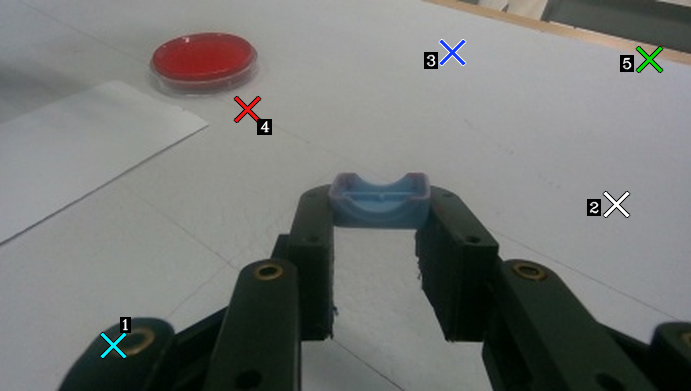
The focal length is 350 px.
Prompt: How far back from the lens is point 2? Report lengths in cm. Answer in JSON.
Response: {"answer_cm": 19.3}

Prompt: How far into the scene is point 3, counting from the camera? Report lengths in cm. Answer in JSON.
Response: {"answer_cm": 32.5}

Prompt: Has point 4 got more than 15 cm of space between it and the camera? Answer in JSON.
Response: {"answer": true}

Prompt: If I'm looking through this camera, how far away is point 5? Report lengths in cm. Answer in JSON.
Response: {"answer_cm": 33.1}

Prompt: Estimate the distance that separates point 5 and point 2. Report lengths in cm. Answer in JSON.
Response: {"answer_cm": 23.6}

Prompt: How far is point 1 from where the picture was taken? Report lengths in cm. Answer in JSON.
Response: {"answer_cm": 5.4}

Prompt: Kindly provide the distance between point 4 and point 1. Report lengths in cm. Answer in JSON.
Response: {"answer_cm": 21.3}

